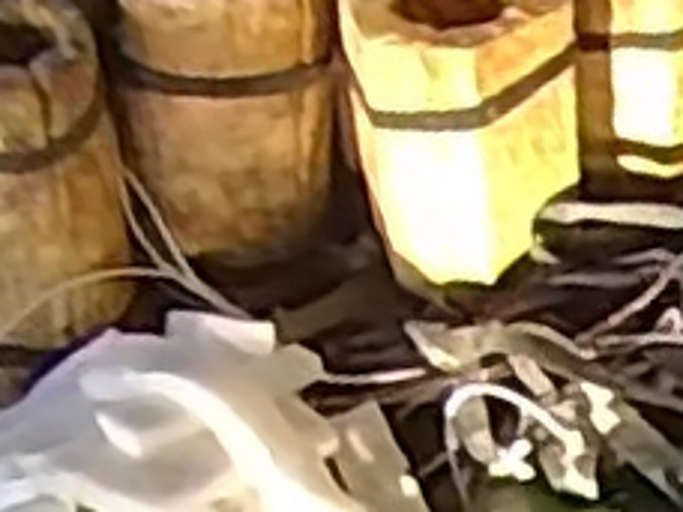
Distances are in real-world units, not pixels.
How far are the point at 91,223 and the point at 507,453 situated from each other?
0.191 meters

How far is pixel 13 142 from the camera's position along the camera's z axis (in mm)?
699

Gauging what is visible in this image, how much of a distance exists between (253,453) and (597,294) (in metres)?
0.153

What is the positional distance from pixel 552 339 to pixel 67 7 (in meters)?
0.229

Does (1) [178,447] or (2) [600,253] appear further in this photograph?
(2) [600,253]

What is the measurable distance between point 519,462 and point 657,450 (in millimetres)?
52

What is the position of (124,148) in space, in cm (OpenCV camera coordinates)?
(-9.1, -4.5, 78.5)

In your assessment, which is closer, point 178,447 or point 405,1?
point 178,447

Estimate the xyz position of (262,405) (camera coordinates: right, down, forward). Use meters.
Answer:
(-0.028, 0.054, 0.669)

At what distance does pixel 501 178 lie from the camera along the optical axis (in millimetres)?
728

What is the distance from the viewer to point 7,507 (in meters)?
0.662

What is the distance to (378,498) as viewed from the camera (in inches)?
26.21

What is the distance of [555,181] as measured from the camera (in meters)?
0.741

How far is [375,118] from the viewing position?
28.17 inches

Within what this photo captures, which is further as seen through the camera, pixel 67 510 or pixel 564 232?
pixel 564 232

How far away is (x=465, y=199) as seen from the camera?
2.390 ft

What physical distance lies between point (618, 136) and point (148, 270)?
206 millimetres

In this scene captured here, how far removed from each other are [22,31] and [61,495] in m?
0.195

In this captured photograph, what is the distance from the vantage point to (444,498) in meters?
0.678

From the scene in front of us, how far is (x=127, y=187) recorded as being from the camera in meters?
0.766

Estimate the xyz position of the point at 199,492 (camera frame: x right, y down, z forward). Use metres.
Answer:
(-0.048, 0.080, 0.636)
